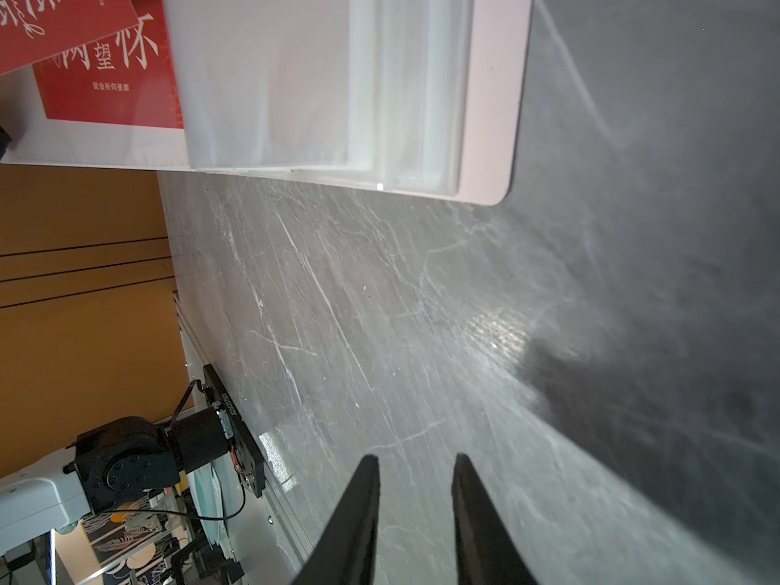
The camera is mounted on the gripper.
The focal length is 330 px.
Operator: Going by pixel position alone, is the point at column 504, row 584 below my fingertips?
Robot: Yes
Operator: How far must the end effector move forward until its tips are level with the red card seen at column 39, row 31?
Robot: Approx. 17.8 cm
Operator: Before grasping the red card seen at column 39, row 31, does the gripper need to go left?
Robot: Yes
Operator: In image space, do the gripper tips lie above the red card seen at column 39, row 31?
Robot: No
